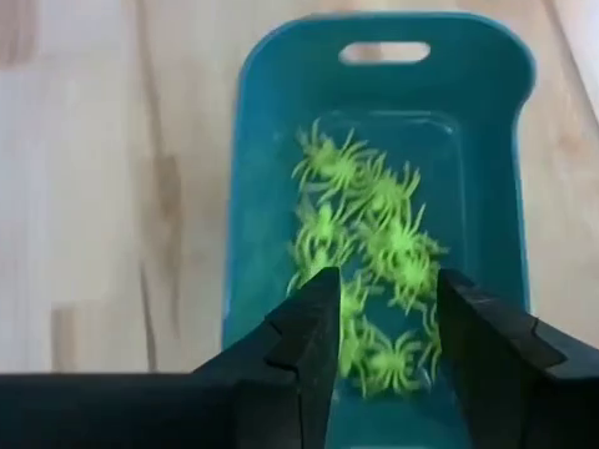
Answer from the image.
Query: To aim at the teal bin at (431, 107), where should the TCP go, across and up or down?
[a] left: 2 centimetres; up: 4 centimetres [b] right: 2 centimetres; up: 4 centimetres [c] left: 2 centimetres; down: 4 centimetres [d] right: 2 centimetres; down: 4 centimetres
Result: b
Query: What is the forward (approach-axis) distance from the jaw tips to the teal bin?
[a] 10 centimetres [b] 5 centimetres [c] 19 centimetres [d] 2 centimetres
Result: a
